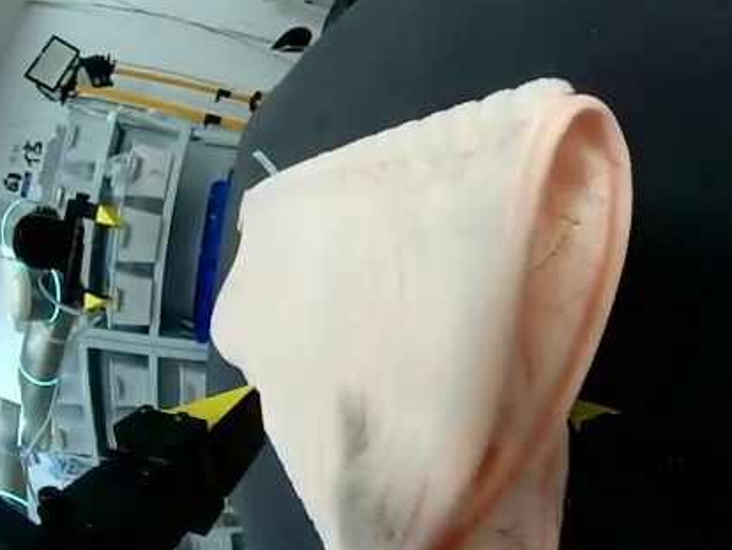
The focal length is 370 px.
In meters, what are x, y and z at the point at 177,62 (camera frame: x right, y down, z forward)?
(-1.178, -1.270, 1.791)

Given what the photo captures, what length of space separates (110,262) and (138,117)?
2.681 feet

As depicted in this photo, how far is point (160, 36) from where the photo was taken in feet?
5.54

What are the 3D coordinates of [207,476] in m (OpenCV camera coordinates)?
(-0.037, 0.046, 0.071)

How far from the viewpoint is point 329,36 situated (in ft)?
1.10

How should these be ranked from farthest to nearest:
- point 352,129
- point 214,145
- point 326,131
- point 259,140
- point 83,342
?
point 214,145 > point 83,342 > point 259,140 > point 326,131 > point 352,129

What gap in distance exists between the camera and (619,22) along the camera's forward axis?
78 millimetres

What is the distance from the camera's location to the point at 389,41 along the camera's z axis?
213 mm

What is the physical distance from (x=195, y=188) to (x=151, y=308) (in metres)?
0.75

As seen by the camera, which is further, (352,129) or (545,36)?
(352,129)

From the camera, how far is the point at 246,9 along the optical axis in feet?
6.17

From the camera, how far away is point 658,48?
0.07m

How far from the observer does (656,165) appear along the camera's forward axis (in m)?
0.07

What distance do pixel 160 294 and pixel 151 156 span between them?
0.75 m

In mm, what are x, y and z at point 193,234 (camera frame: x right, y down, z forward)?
(-1052, -241, 2089)

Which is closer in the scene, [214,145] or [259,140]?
[259,140]

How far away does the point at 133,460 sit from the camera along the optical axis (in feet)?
0.19

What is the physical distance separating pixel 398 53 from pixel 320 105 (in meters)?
0.13

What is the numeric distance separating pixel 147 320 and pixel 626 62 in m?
2.17

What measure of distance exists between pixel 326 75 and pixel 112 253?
193.9 cm

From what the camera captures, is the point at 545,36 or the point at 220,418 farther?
the point at 545,36

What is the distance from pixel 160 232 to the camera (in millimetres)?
1818

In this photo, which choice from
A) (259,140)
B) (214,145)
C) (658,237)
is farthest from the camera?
(214,145)
